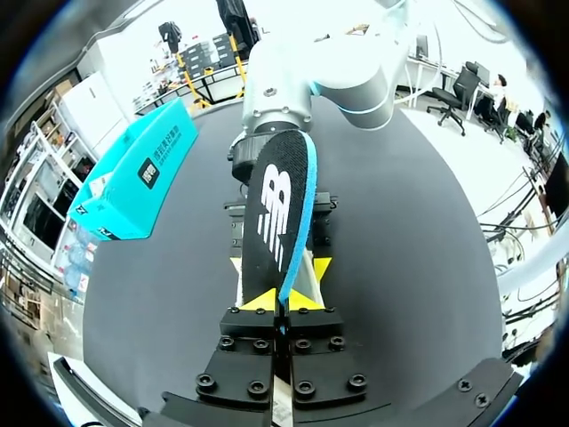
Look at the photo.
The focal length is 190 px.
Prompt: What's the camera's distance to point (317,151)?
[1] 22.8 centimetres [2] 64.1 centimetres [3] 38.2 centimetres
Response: [3] 38.2 centimetres

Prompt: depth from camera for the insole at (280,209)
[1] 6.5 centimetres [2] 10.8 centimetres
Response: [2] 10.8 centimetres

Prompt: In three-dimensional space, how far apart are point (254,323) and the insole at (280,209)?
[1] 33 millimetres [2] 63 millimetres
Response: [2] 63 millimetres

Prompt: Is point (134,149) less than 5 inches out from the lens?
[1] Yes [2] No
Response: [2] No

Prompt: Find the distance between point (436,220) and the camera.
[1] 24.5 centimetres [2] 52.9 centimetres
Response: [1] 24.5 centimetres

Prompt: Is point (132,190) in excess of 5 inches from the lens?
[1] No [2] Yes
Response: [2] Yes

